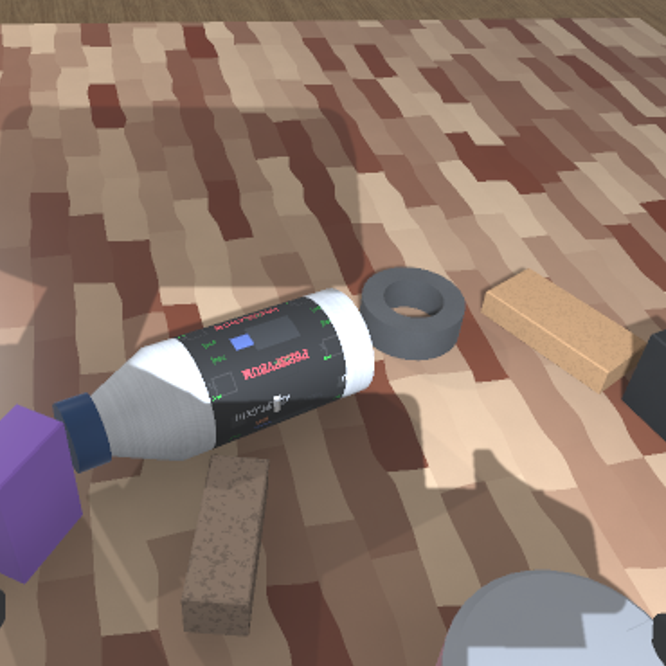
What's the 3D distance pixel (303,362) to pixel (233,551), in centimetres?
8.8 cm.
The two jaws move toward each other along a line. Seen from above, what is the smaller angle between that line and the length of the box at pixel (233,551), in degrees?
89 degrees.
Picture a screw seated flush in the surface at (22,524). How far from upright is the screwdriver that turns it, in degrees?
90 degrees.
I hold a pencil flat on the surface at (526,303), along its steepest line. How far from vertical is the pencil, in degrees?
89 degrees.
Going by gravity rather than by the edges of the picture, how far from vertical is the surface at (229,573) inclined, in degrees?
90 degrees.
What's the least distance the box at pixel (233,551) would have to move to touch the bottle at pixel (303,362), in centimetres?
0.7 cm.
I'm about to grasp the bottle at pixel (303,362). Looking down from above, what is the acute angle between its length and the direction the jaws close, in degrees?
35 degrees.
